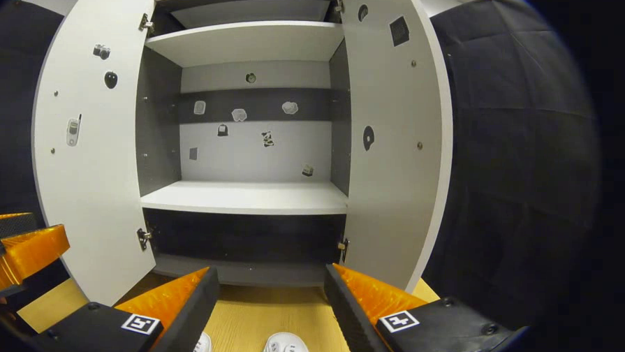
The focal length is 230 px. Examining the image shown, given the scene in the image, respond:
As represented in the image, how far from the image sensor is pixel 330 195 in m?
0.53

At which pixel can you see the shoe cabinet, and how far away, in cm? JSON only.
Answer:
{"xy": [246, 122], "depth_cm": 65.1}

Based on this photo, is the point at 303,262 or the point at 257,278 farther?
the point at 303,262

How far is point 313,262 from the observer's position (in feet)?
1.77

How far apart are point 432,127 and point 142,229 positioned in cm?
56.3

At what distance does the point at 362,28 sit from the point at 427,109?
8.73 inches

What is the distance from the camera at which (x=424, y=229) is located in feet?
0.66

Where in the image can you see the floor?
(239,339)

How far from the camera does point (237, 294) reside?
1.701ft

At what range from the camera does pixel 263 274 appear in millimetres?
472

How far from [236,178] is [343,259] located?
0.44 m

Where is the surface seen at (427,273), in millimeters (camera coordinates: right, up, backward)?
(638, -571, -960)

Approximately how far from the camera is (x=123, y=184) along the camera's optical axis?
1.063 feet

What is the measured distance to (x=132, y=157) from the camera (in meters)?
0.35

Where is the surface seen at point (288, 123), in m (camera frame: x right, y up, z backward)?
(-0.072, 0.184, -0.667)

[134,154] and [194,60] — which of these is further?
[194,60]

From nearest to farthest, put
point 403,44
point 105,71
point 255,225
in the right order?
point 403,44 → point 105,71 → point 255,225

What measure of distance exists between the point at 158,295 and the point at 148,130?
0.51 meters

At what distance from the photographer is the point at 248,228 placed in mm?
715
